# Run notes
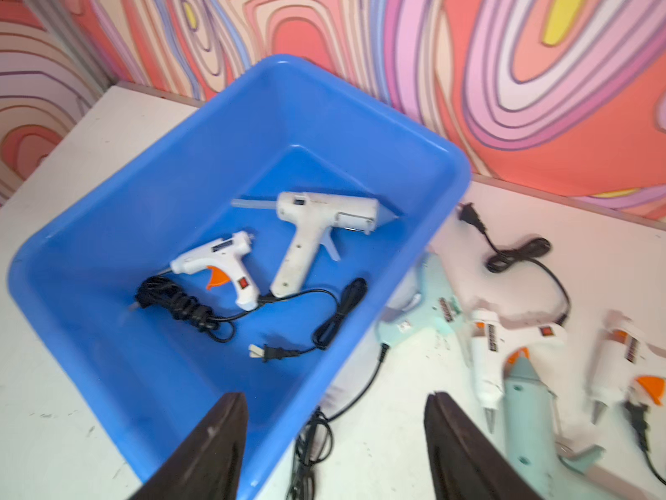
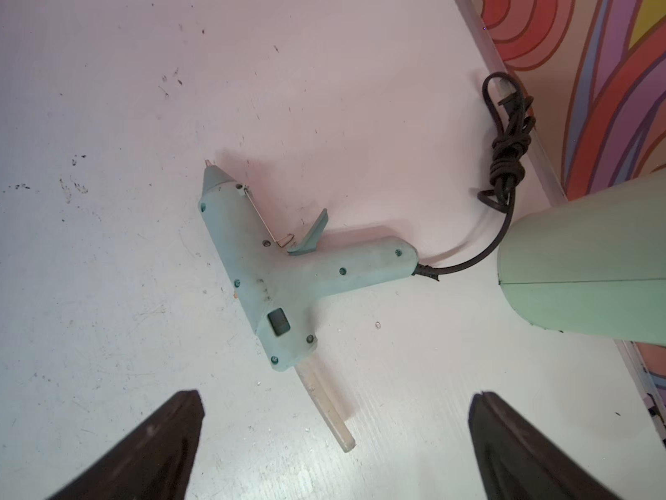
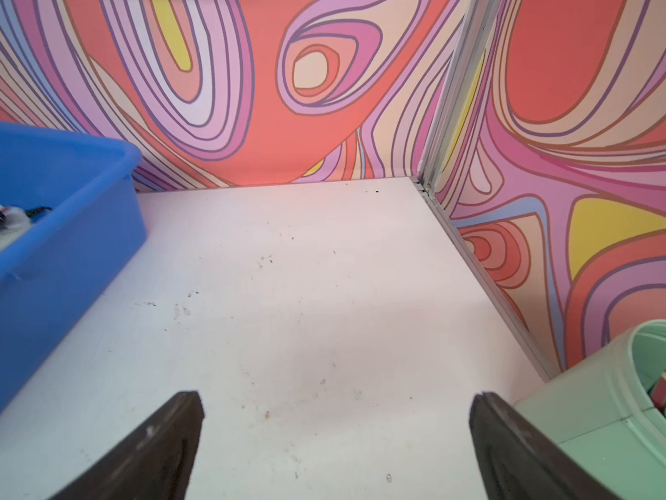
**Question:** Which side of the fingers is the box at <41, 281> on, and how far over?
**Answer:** left by 29.2 cm

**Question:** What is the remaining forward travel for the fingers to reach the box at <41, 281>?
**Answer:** 16.4 cm

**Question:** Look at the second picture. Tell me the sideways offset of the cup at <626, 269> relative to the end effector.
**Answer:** right by 15.8 cm

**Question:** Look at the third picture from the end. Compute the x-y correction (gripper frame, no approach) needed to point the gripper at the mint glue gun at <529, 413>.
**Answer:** right by 19.4 cm, down by 18.3 cm

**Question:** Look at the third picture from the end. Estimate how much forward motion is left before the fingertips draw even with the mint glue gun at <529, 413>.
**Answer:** 12.7 cm

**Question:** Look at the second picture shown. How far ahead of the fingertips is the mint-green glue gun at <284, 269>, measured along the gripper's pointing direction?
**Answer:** 12.8 cm

